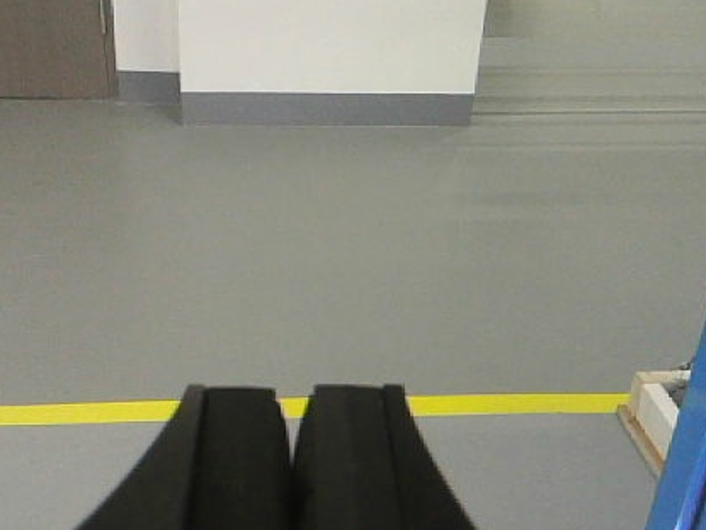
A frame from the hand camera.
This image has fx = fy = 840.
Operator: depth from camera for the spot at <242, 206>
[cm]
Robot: 222.4
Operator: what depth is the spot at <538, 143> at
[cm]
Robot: 269.0
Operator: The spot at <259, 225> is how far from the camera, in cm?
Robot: 212.8
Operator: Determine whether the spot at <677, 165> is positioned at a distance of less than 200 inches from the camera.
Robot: Yep.
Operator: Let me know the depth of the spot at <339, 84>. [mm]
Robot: 2725
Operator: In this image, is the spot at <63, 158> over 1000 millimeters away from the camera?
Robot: Yep.
